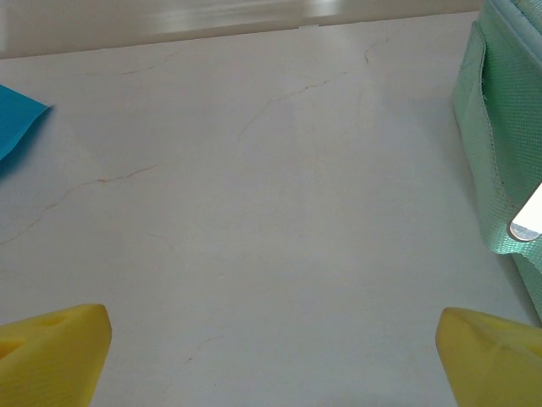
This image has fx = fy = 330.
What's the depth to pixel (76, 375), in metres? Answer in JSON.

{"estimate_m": 0.080}

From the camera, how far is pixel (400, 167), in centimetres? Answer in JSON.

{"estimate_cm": 21.9}

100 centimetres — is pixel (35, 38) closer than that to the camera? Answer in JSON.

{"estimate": true}

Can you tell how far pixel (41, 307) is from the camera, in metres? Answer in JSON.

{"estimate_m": 0.196}

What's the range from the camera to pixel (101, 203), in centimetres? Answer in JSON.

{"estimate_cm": 24.4}

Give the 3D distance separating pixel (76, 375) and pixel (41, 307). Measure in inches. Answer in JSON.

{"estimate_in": 5.8}

